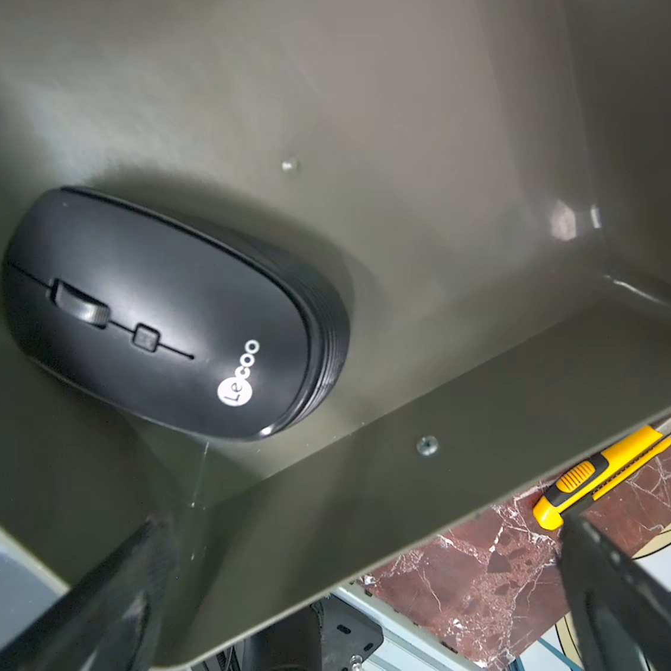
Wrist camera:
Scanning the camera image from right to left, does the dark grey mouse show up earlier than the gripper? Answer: No
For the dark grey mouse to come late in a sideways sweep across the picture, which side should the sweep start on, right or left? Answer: Right
